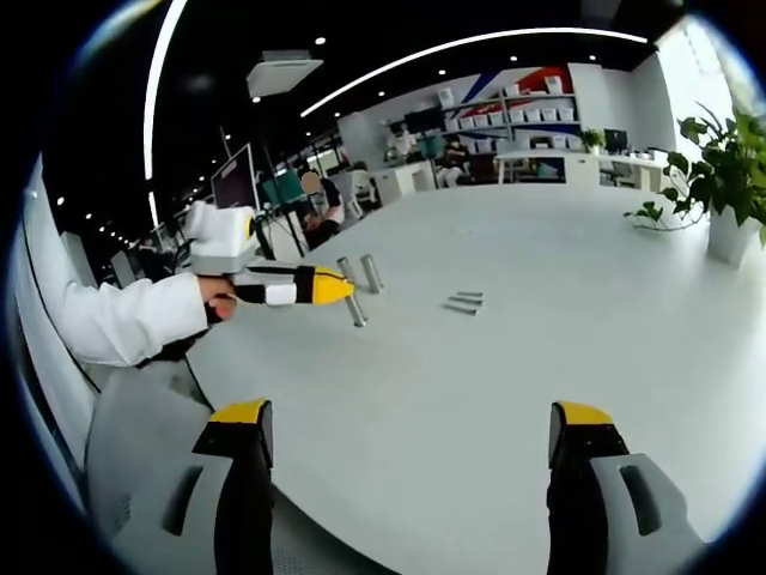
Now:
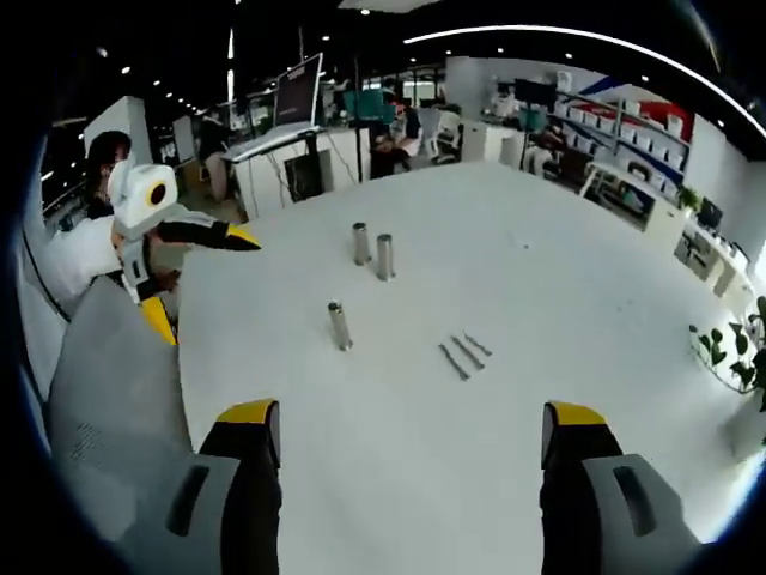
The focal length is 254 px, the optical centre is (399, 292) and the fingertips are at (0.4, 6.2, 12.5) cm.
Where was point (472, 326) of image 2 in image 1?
[459, 286]
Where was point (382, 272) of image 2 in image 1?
[373, 286]
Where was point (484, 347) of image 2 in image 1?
[475, 293]
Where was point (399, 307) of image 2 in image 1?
[398, 300]
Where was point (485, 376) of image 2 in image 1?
[486, 311]
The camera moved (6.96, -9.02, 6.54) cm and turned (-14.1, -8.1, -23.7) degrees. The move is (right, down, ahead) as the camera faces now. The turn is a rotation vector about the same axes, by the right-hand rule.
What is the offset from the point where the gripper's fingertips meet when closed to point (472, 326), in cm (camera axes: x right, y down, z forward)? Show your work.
Match in image 1: (459, 286)
Lens distortion: small
Without the rotation = (459, 286) rotated by (14.1, 8.1, 23.7) degrees = (510, 257)
Disparity in y = 257 - 326 = -69 px
Pixels from centre = 257 - 292 = -35 px
Depth = (focal length * move down - pixels from centre * move ahead) / disparity = (254 * (-9.02) - (-35) * 6.54) / (-69) = (-2291.08 - (-228.9)) / (-69) = -2062.18 / (-69) = 29.9 cm
Right of the camera ~ 8.8 cm
Down from the camera ~ 4.1 cm
Offset = (right, down, depth) - fingertips = (8.8, 4.1, 29.9) - (0.4, 6.2, 12.5) = (8.4, -2.1, 17.4) cm
Would the fingertips close on that exact spot? no
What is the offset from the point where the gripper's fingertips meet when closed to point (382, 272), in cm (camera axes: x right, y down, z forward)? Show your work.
Match in image 1: (373, 286)
Lens distortion: small
Without the rotation = (373, 286) rotated by (14.1, 8.1, 23.7) degrees = (426, 221)
Disparity in y = 221 - 272 = -51 px
Pixels from centre = 221 - 292 = -71 px
Depth = (focal length * move down - pixels from centre * move ahead) / disparity = (254 * (-9.02) - (-71) * 6.54) / (-51) = (-2291.08 - (-464.34)) / (-51) = -1826.74 / (-51) = 35.8 cm
Right of the camera = (x - centre x) * depth / focal length = (382 - 399) * 35.8 / 254 = -2.4 cm
Down from the camera = (y - centre y) * depth / focal length = (272 - 292) * 35.8 / 254 = -2.8 cm
Offset = (right, down, depth) - fingertips = (-2.4, -2.8, 35.8) - (0.4, 6.2, 12.5) = (-2.8, -9.0, 23.3) cm
Would the fingertips close on that exact spot? no
